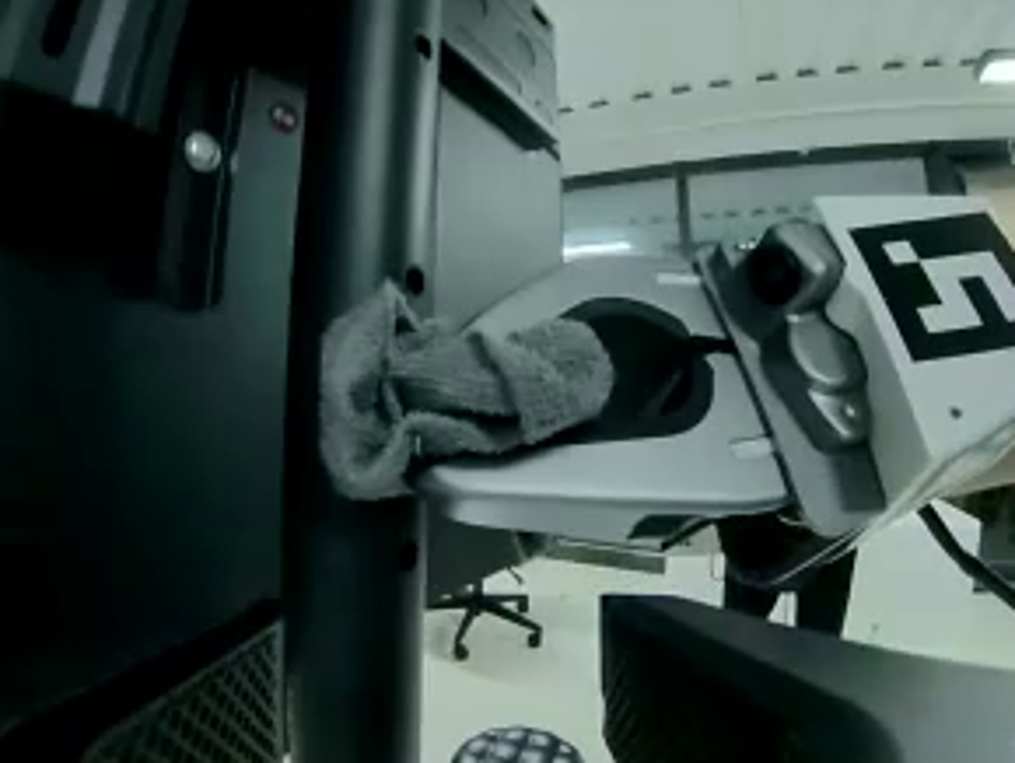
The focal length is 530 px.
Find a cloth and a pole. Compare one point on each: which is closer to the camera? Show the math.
Cloth: pixel (453, 393), depth ≈ 12.1 cm
Pole: pixel (362, 726), depth ≈ 15.1 cm
Depths: 12.1 < 15.1
Closer: cloth
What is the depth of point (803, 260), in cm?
13.5
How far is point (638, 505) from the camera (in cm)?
12.9
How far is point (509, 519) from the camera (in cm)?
13.8
